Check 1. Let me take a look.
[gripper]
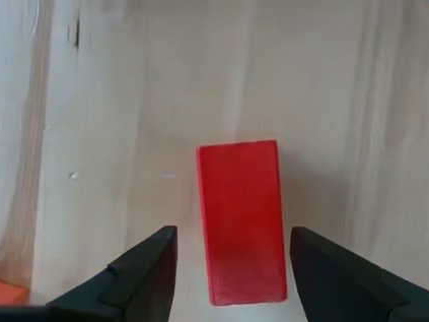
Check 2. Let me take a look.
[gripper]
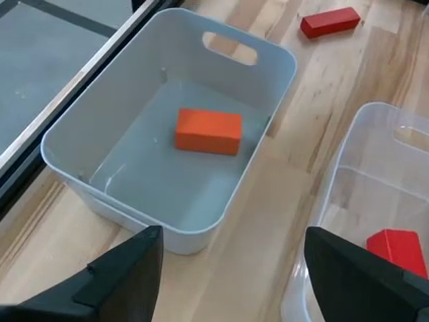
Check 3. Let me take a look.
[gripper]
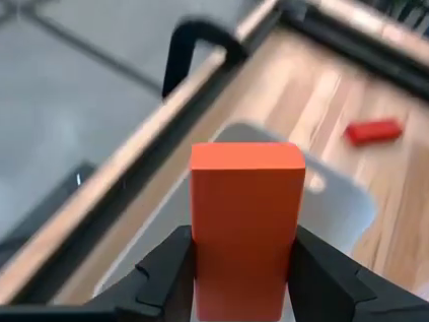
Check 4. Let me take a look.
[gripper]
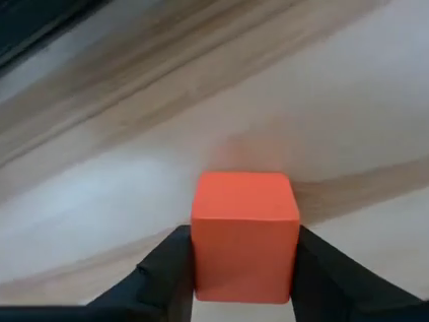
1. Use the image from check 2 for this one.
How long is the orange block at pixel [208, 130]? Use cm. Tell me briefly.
About 6.1 centimetres.
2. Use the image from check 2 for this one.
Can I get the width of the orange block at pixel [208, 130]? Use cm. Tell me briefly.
Maybe 3.8 centimetres.
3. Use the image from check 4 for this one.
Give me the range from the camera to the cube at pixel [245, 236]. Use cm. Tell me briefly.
I'd estimate 8.9 centimetres.
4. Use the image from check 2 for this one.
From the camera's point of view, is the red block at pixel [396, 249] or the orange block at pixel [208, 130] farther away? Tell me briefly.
The orange block is more distant.
